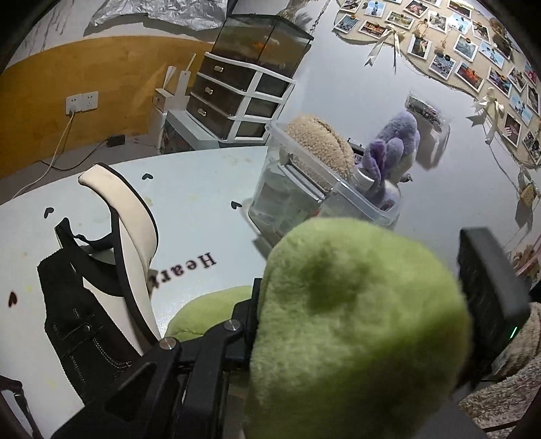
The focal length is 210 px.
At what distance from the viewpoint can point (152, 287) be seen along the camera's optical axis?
0.882 feet

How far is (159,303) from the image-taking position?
0.850 ft

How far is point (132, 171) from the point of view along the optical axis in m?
0.404

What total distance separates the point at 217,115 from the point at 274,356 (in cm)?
73.0

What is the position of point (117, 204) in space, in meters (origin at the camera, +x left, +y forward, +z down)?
(0.152, 0.167, -0.028)

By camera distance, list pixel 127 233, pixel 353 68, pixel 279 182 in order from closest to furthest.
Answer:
pixel 127 233
pixel 279 182
pixel 353 68

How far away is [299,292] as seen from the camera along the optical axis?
0.075 meters

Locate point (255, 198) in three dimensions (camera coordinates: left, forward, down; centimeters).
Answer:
(2.8, 42.6, -6.9)

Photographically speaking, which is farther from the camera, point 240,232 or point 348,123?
point 348,123

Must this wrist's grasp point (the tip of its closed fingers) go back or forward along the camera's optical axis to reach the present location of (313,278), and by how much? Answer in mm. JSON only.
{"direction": "back", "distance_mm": 58}

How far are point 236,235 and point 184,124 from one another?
520mm

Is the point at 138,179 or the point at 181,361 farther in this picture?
the point at 138,179

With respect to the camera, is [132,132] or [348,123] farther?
[132,132]

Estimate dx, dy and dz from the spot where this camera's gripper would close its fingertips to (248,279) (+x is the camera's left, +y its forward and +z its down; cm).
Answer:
(3.5, 22.1, 4.7)

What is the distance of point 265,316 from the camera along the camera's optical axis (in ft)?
0.251

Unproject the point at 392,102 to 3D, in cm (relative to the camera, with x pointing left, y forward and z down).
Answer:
(-36.0, 43.9, -37.8)

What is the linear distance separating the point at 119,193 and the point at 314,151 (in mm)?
271

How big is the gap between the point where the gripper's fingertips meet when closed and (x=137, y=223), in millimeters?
158

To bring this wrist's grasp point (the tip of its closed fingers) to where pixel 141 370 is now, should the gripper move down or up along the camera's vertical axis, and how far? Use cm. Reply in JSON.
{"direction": "down", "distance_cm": 2.1}

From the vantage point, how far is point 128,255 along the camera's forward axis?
0.158m

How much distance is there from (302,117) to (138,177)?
37.5 centimetres

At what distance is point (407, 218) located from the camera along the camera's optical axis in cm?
52.7

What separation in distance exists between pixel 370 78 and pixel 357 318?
2.264 feet

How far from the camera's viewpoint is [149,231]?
21.3cm

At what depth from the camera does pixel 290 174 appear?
11.72 inches

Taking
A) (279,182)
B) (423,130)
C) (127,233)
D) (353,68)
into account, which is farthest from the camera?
(353,68)

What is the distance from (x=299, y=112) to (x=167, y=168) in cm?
49.9
